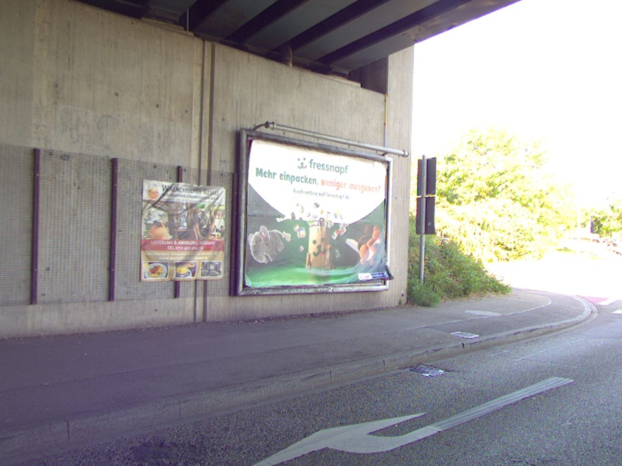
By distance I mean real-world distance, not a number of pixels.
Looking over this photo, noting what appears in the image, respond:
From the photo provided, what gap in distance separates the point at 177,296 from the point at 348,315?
3.29 metres

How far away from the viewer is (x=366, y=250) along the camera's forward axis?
11.4 meters

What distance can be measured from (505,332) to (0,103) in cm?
830

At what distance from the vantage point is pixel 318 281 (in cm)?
1056

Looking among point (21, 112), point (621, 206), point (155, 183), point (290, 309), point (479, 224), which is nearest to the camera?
point (21, 112)

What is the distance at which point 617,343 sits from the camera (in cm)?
940

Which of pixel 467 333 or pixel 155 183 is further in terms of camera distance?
pixel 467 333

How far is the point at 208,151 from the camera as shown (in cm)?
913

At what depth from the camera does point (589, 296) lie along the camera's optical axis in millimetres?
18305

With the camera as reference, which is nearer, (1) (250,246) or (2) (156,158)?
(2) (156,158)

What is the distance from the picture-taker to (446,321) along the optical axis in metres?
10.1

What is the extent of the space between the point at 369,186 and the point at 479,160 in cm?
5331

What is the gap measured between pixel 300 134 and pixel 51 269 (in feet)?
16.3

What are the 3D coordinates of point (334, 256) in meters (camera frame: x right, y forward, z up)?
(0.46, 10.82, -0.44)

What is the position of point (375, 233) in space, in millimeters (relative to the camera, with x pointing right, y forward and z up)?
(1329, 11624, -24)

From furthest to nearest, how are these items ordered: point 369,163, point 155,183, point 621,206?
point 621,206 → point 369,163 → point 155,183

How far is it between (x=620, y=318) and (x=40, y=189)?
1239 centimetres

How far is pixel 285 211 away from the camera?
32.7 feet

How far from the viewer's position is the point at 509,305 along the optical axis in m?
13.3

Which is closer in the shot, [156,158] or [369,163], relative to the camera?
[156,158]

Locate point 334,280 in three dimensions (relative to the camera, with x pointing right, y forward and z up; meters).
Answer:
(0.45, 10.82, -0.88)

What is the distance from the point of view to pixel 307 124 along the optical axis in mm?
10531

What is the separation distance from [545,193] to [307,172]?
4998 cm
